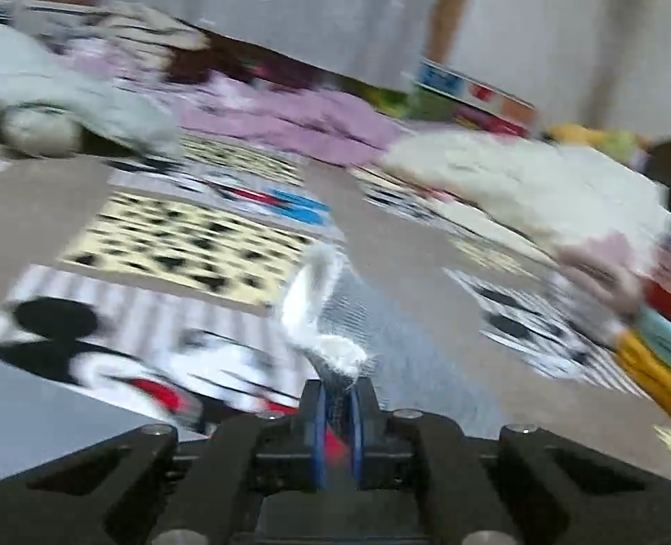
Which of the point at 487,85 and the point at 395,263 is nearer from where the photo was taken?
the point at 395,263

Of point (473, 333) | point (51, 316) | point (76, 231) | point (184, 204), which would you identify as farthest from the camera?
point (184, 204)

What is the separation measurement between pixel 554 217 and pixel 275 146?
711 millimetres

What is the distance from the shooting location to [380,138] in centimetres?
144.6

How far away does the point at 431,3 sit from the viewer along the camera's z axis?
5.394ft

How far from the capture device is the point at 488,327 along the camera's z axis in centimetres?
58.7

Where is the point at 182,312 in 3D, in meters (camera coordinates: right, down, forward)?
(-0.120, 0.031, 0.398)

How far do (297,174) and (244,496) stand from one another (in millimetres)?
1054

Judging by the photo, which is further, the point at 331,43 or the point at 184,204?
the point at 331,43

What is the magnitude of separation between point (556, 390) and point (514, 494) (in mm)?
442

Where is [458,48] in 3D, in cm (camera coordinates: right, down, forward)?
(45.1, -82.4, 176.1)

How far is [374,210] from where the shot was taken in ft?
3.225

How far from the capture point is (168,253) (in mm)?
492

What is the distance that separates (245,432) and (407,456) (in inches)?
1.24

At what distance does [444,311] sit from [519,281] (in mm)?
293

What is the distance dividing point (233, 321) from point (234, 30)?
144.6cm

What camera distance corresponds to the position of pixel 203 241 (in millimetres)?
561

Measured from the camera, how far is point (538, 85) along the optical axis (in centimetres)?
186.6

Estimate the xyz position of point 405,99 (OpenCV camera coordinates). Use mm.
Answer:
(251, -620, 1786)

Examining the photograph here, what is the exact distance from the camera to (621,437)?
16.46 inches

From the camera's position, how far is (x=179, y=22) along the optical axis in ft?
4.777

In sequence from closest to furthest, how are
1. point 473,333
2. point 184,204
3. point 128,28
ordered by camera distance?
point 473,333
point 184,204
point 128,28

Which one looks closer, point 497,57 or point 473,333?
point 473,333
